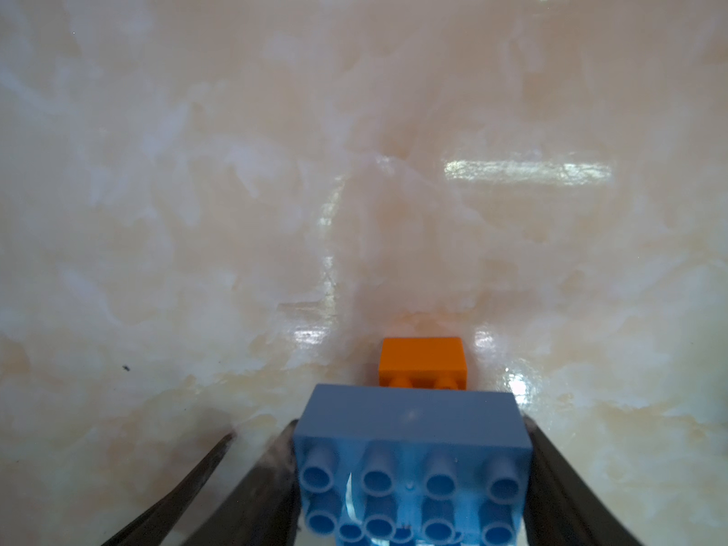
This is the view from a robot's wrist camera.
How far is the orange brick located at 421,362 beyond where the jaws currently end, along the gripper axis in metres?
Around 0.020 metres.

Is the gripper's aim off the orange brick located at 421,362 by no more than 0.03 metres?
Yes.

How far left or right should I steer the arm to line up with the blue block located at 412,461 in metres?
Right: 0.002 metres.

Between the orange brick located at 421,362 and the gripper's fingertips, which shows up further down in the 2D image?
The gripper's fingertips.

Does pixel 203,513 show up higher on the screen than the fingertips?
No.

